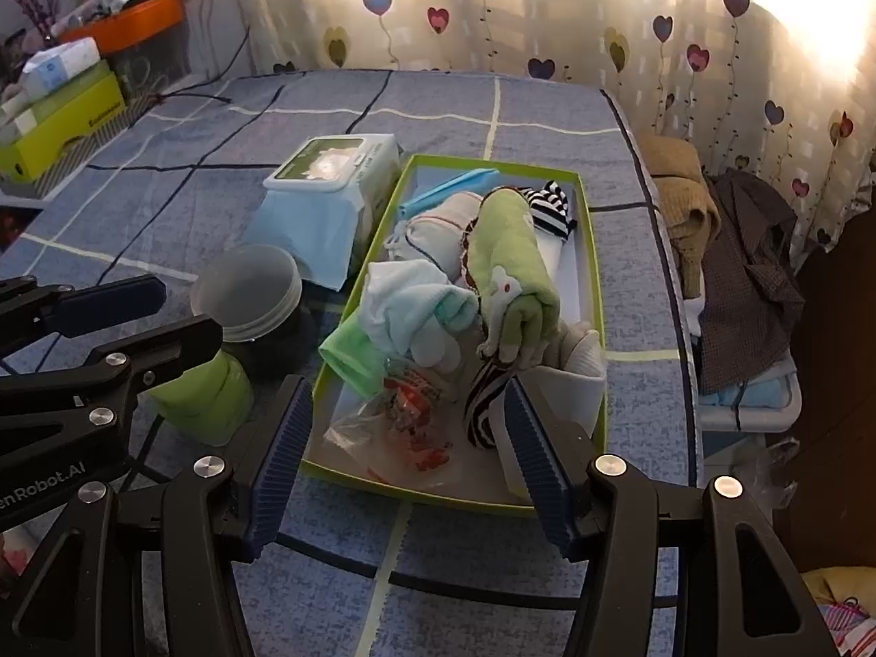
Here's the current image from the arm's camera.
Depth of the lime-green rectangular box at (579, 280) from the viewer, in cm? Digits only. 27.7
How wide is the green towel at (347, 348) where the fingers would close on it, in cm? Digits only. 2.6
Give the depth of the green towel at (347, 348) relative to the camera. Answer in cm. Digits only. 22.9
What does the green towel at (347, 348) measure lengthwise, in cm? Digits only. 4.3
